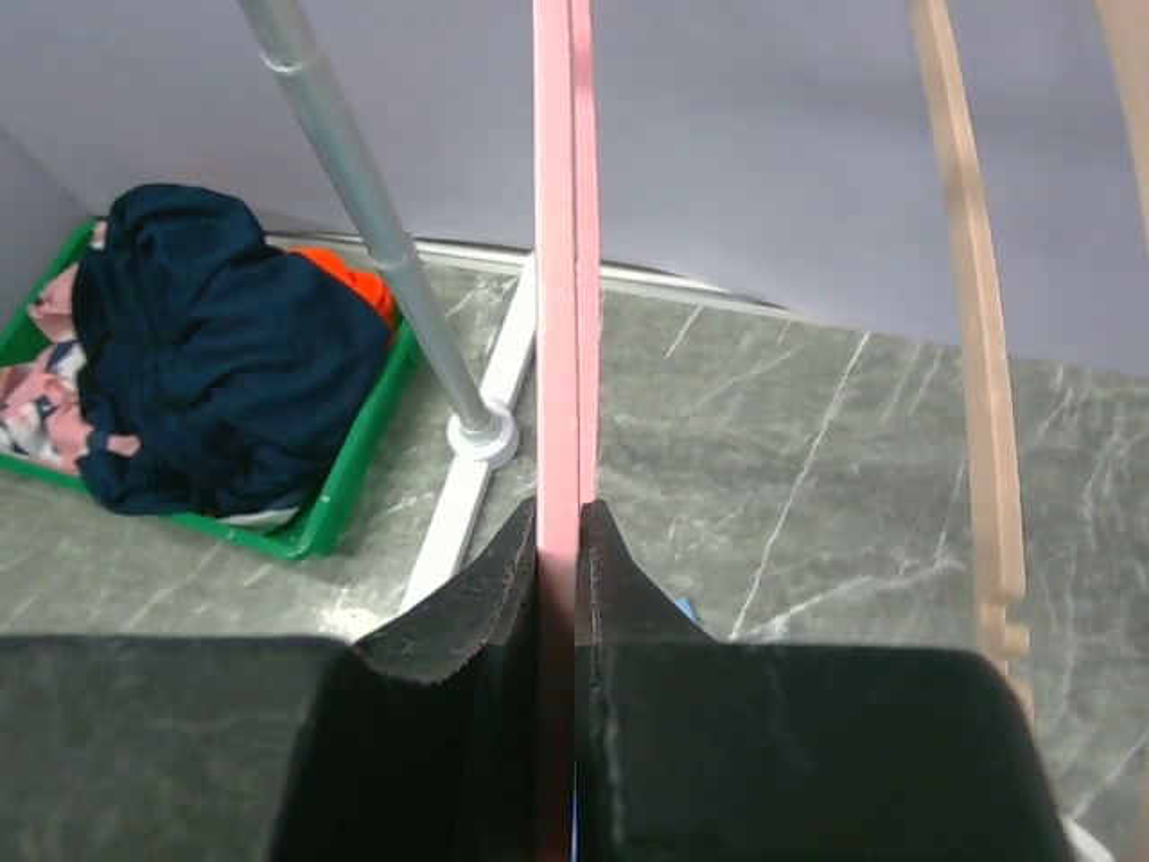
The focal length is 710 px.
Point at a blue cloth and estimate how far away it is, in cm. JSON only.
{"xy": [234, 354], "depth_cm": 53.2}
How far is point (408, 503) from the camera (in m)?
0.595
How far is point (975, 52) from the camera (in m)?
0.414
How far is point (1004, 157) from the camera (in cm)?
46.6
